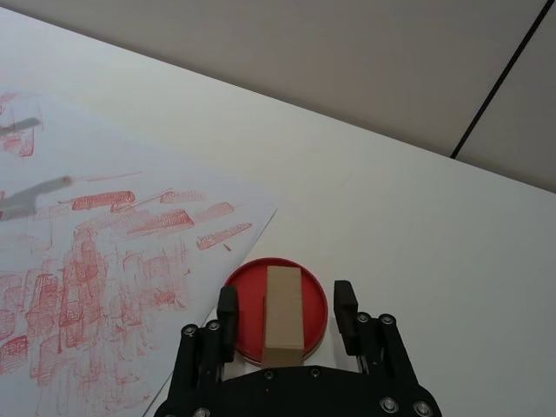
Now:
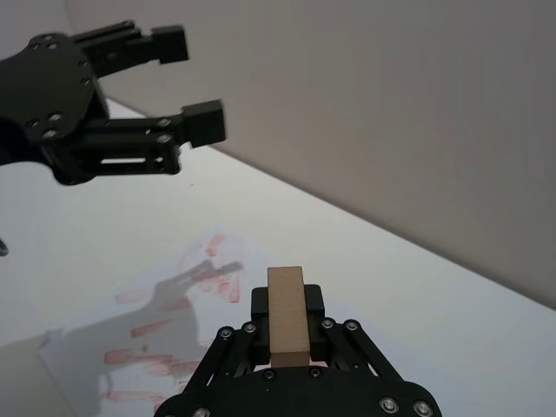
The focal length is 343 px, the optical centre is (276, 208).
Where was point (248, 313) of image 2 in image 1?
[46, 164]
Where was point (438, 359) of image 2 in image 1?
[257, 178]
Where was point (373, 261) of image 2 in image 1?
[200, 106]
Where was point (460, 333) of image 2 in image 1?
[280, 155]
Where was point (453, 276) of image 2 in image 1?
[281, 112]
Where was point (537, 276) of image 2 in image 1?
[350, 97]
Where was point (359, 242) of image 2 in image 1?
[186, 91]
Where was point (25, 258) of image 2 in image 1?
out of view
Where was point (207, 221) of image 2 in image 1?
out of view
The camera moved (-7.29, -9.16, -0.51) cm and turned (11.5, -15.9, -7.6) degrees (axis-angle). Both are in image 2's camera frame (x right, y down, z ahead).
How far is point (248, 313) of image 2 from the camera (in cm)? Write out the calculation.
Match in image 1: (46, 164)
Lens distortion: small
Without the rotation = (46, 164) rotated by (-11.5, 15.9, 7.6) degrees = (169, 214)
Parallax in y = 214 - 313 = -99 px
Pixels from centre = 214 - 208 = 6 px
Depth = (focal length × move down - pixels from centre × move ahead) / parallax = (343 × (-9.16) - 6 × (-0.51)) / (-99) = (-3141.88 - (-3.06)) / (-99) = -3138.82 / (-99) = 31.7 cm
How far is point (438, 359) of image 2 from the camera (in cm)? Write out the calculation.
Match in image 1: (257, 178)
Lens distortion: small
Without the rotation = (257, 178) rotated by (-11.5, 15.9, 7.6) degrees = (353, 252)
Parallax in y = 252 - 359 = -107 px
Pixels from centre = 252 - 208 = 44 px
Depth = (focal length × move down - pixels from centre × move ahead) / parallax = (343 × (-9.16) - 44 × (-0.51)) / (-107) = (-3141.88 - (-22.44)) / (-107) = -3119.44 / (-107) = 29.2 cm
